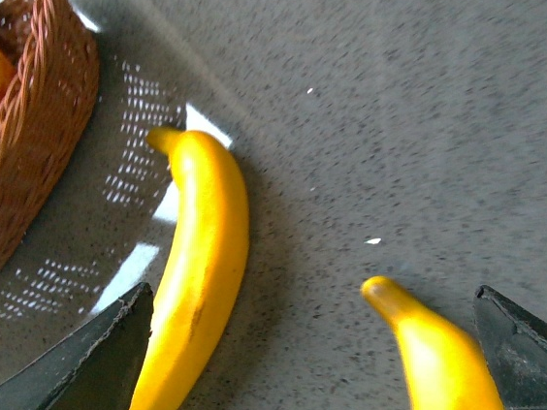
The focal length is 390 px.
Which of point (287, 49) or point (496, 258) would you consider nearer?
point (496, 258)

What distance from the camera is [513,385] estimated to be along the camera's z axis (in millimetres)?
83

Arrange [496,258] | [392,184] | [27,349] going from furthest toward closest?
1. [27,349]
2. [392,184]
3. [496,258]

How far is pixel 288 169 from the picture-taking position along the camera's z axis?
0.228 m

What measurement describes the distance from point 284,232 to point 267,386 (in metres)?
0.083

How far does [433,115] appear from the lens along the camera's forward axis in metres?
0.206

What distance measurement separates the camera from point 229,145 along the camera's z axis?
0.803 feet

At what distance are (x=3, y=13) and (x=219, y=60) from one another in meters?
0.195

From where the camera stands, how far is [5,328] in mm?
273

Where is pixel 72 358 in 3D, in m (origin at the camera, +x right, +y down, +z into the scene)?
(-0.037, 0.028, 0.070)

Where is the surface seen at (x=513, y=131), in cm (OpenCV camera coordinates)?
(12.1, -3.7, 19.1)

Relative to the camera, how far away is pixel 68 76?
244 millimetres

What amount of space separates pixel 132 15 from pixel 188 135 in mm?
136

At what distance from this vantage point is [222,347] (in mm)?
215

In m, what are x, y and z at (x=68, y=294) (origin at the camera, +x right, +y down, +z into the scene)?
(-0.139, 0.060, 0.262)

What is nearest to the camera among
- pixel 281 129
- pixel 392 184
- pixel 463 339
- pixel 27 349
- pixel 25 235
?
pixel 463 339

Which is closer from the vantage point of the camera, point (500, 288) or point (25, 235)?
point (500, 288)

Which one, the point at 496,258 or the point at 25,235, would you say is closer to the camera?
the point at 496,258

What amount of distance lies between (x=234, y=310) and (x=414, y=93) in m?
0.158

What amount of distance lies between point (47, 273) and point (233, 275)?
0.511 ft

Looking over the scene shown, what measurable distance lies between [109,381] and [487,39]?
233mm

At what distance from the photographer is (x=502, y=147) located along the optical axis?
191 mm

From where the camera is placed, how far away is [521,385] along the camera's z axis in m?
0.081
